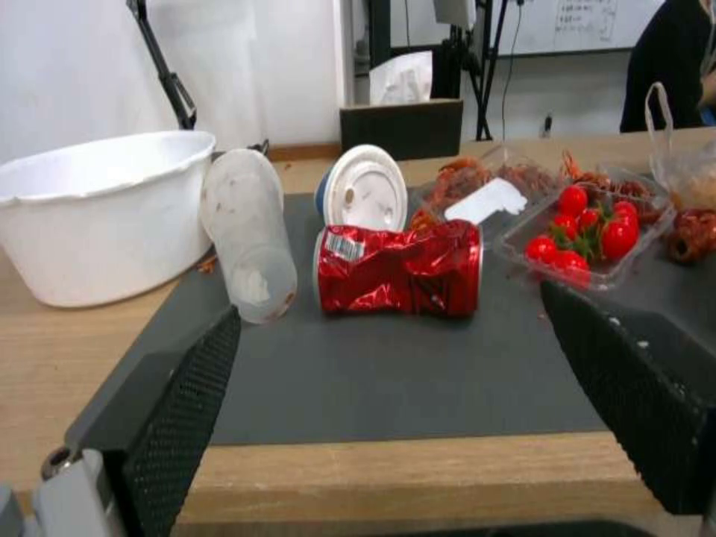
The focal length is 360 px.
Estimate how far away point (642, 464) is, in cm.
7.7
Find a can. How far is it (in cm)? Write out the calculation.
Position in the image: (400, 270)
Edge pixels: (317, 269), (480, 269)
Apparent size = 480 - 317 = 163 px
Real size ≈ 12.6 cm
Depth = focal length × real size / apparent size = 360 × 12.6 / 163 = 27.8 cm
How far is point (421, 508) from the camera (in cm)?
19.8
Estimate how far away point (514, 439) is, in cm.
21.2
